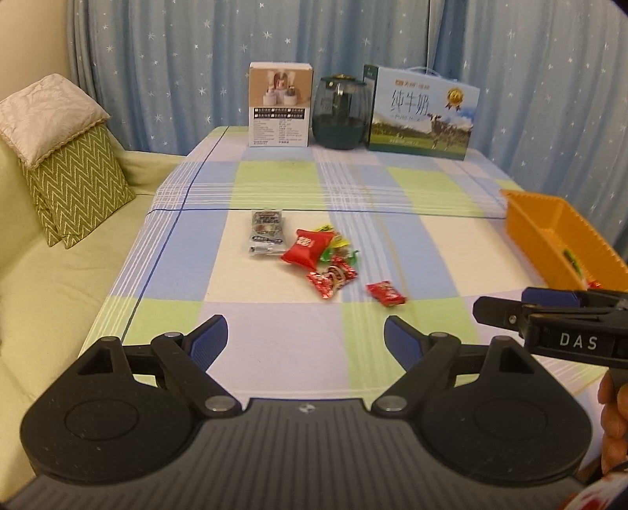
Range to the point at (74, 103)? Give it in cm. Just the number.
75.4
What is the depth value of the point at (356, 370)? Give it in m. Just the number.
0.247
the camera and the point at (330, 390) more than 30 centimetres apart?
no
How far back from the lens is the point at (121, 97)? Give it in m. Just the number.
1.010
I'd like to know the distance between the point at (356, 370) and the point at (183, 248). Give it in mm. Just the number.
257
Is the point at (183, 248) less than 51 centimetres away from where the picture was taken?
yes
